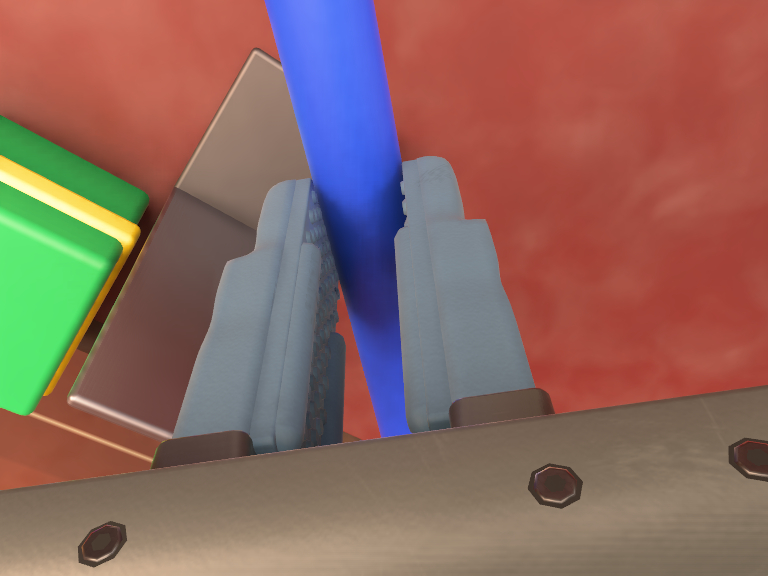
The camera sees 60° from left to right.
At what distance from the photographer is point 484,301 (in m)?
0.10

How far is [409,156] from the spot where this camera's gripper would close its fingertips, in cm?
11.3

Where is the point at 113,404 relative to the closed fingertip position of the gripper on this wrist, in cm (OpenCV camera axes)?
(-6.7, 4.6, 2.2)

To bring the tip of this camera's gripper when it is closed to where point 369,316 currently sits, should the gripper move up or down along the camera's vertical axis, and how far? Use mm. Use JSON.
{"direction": "down", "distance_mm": 22}

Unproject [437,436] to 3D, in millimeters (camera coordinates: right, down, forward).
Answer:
(5, 15, 67)

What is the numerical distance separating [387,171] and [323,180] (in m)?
0.01

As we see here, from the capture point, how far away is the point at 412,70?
0.786ft

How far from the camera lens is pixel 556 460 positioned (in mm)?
63

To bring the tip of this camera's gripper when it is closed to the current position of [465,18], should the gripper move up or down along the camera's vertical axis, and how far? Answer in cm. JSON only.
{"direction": "up", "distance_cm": 7.8}

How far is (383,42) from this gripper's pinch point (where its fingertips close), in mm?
108

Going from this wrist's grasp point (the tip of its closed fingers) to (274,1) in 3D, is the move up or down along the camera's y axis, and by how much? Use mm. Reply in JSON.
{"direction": "up", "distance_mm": 36}

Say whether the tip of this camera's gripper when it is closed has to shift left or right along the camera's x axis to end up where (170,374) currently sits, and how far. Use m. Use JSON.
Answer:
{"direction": "left", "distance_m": 0.059}

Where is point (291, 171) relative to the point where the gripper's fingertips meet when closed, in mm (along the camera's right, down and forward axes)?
(-32, -30, 107)

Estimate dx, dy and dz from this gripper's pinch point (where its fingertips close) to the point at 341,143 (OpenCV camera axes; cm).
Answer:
(-0.5, -1.4, -2.2)

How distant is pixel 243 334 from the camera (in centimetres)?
10.2

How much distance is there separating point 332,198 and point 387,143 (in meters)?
0.02

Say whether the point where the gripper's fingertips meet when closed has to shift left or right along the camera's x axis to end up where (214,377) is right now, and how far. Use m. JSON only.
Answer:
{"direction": "left", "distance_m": 0.021}

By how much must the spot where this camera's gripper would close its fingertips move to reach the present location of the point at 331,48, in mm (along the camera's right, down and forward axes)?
(-6, -28, -32)

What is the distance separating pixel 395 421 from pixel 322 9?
0.347ft

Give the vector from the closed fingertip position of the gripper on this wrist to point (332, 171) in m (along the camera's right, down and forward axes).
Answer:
(-0.007, -0.009, -0.017)
